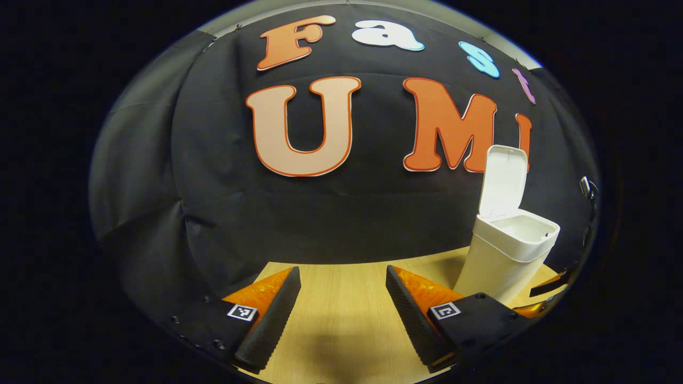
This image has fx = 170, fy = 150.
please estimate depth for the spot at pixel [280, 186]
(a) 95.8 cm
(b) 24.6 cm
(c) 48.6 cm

(c) 48.6 cm

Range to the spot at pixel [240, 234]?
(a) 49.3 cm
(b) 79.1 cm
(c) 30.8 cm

(a) 49.3 cm

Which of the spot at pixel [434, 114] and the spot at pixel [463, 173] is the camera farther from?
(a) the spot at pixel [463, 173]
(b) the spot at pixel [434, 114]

(a) the spot at pixel [463, 173]

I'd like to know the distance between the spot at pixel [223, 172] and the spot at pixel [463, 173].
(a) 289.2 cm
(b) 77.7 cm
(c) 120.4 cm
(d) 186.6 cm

(b) 77.7 cm

